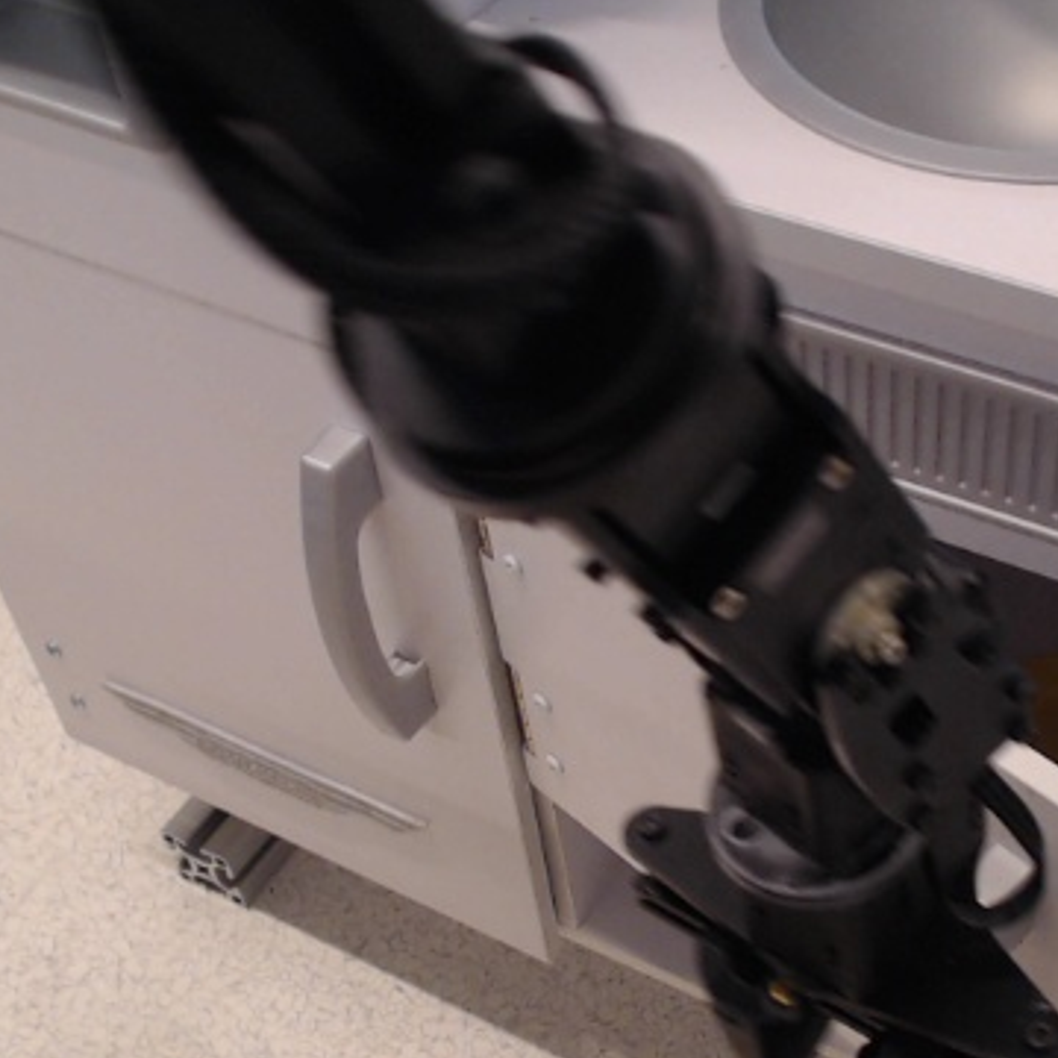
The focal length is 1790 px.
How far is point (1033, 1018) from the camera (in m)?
0.334
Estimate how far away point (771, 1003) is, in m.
0.379
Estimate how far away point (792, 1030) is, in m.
0.397
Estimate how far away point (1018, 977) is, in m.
0.340
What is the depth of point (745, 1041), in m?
0.388
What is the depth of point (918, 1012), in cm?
33.7
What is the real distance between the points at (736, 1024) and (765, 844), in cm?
8.6
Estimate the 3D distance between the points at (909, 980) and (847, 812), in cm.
6.1
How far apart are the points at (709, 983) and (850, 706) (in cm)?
13.2
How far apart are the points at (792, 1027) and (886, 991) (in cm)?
6.1
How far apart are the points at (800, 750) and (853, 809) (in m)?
0.020
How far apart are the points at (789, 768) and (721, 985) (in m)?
0.099
